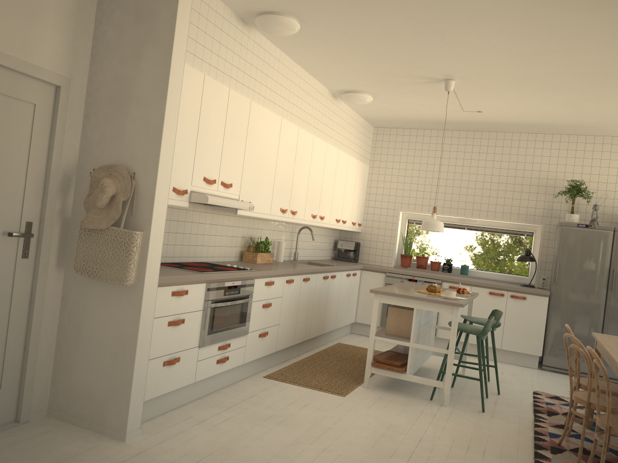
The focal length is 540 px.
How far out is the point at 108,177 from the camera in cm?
312

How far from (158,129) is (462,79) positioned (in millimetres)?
3183

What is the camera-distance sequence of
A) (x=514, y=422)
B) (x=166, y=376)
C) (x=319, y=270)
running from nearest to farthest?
(x=166, y=376) → (x=514, y=422) → (x=319, y=270)

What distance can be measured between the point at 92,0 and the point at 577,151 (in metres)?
5.83

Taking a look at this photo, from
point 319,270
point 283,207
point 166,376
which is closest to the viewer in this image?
point 166,376

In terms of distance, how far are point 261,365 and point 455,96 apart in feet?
11.1

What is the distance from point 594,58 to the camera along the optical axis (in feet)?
13.6

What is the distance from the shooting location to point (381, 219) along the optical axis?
7.62m

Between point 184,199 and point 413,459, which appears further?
point 184,199

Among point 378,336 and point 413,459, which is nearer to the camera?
point 413,459

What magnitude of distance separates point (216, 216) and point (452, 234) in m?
3.86

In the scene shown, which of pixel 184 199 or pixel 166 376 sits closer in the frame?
pixel 166 376

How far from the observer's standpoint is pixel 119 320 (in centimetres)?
308

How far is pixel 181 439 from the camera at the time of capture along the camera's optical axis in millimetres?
3146

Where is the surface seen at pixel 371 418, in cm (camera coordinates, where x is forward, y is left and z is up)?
(391, -46, -140)

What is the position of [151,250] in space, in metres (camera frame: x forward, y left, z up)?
(3.05, 0.90, -0.13)

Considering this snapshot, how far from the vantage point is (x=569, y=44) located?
12.9ft

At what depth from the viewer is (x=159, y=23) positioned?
3.08 m

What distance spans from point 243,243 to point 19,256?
2.46m

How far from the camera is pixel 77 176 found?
3257mm

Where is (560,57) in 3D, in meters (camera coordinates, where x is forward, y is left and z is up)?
(4.21, -1.98, 1.34)

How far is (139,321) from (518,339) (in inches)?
191

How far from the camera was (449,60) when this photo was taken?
15.0ft
